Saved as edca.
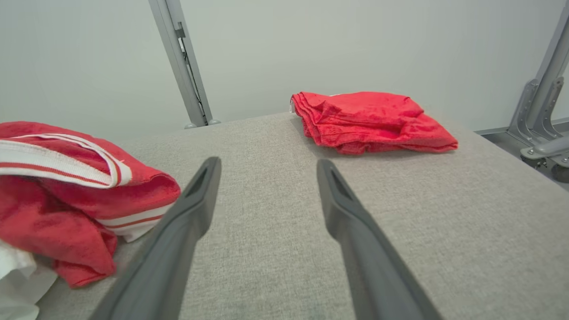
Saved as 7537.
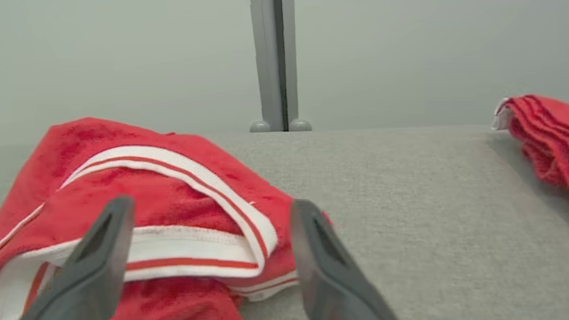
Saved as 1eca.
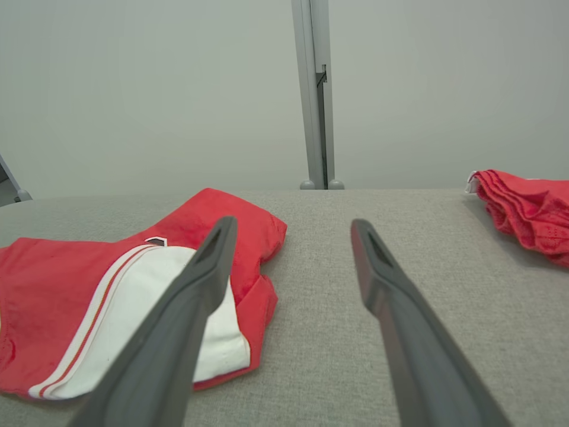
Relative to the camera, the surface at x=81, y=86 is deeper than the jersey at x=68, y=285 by 49 centimeters.
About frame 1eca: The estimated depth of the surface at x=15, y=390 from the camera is 18 centimeters.
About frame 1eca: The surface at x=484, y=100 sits 53 centimeters from the camera.
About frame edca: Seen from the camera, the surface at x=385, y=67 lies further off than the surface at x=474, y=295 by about 51 centimeters.
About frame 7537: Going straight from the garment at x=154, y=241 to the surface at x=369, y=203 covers 17 centimeters.
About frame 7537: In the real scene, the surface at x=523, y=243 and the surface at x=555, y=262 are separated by 2 centimeters, point to point.
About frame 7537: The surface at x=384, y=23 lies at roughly 61 centimeters from the camera.
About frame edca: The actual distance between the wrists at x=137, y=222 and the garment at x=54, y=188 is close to 6 centimeters.
